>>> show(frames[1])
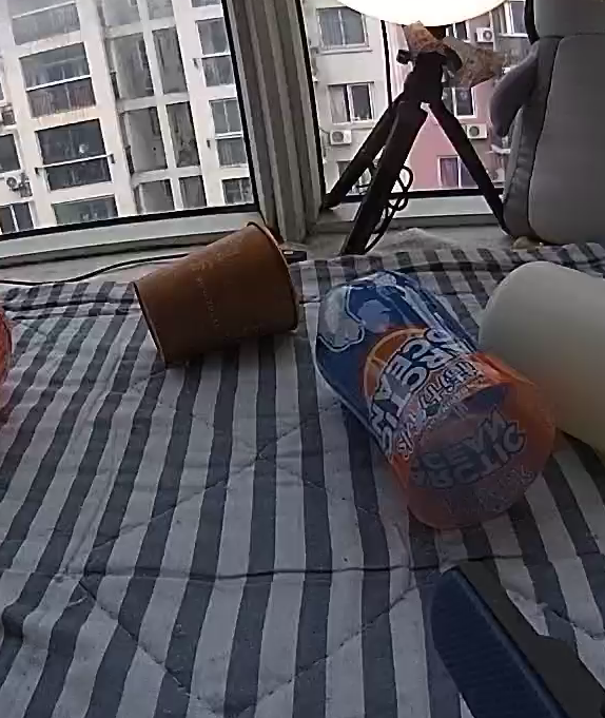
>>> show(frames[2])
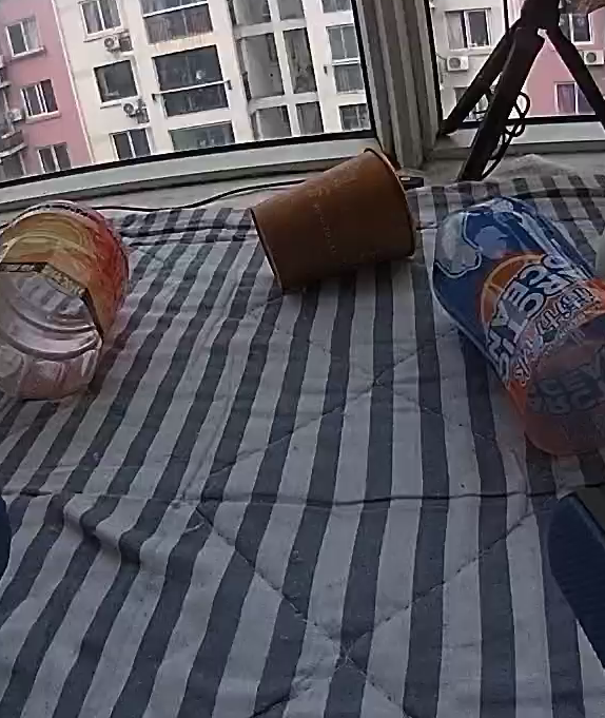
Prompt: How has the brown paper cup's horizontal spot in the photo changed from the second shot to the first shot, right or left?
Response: left

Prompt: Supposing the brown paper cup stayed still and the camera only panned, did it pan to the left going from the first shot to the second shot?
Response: yes

